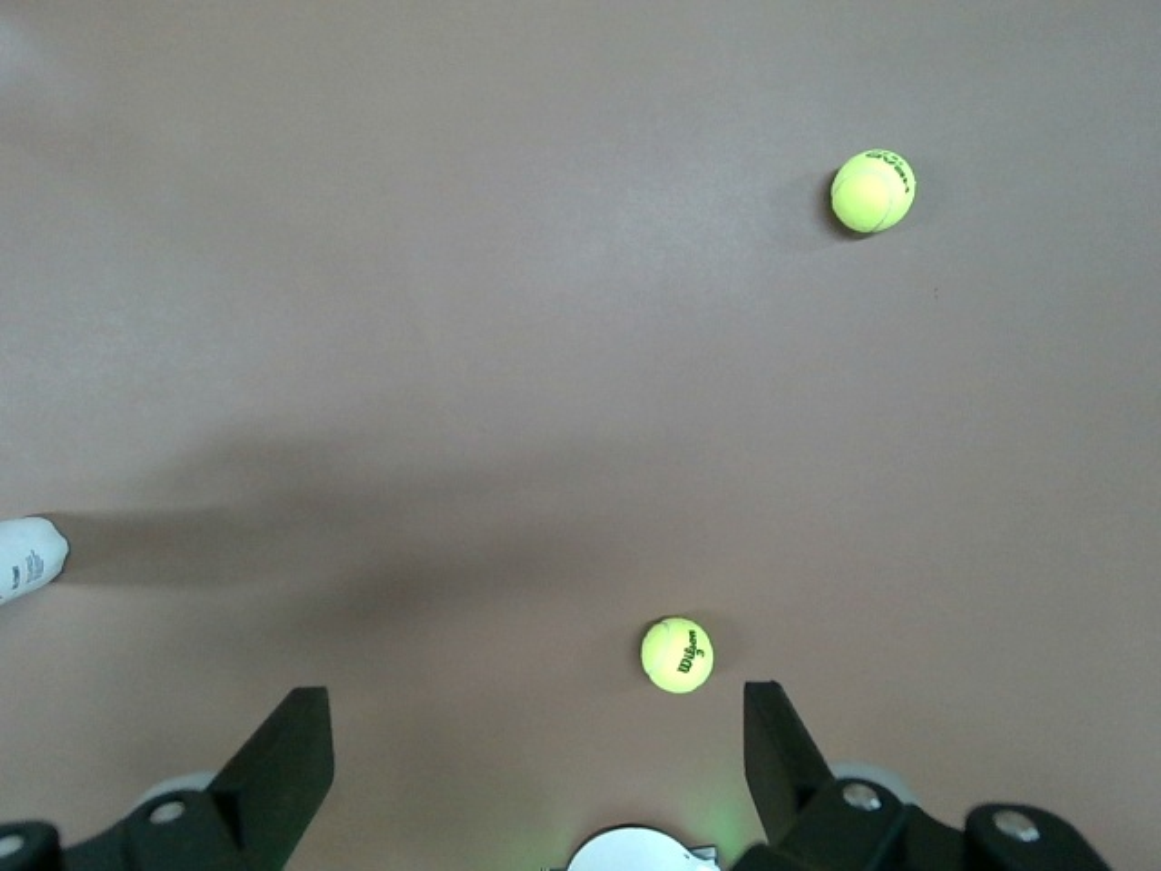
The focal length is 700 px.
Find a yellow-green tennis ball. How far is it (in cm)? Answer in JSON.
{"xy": [873, 189], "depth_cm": 57.3}
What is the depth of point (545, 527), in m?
0.682
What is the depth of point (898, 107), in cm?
61.0
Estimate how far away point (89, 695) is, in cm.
72.2
